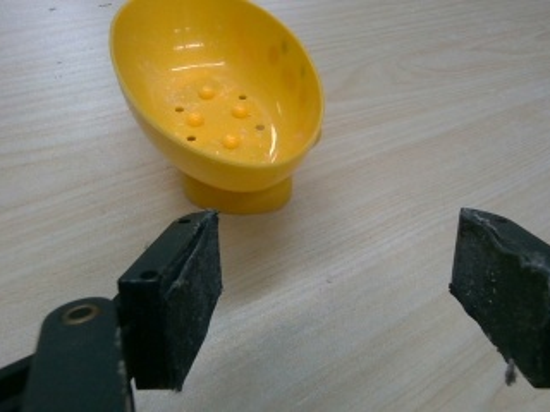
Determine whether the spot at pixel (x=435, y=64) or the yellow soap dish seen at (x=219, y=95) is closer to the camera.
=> The yellow soap dish seen at (x=219, y=95).
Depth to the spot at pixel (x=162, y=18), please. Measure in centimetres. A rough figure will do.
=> 18 cm.
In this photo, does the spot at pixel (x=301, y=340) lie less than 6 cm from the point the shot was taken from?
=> Nope.
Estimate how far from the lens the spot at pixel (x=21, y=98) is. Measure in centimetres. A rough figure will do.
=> 21 cm.
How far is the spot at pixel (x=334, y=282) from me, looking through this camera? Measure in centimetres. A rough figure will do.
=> 16 cm.
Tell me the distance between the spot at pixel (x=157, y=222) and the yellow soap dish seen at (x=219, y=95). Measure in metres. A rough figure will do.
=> 0.07 m.
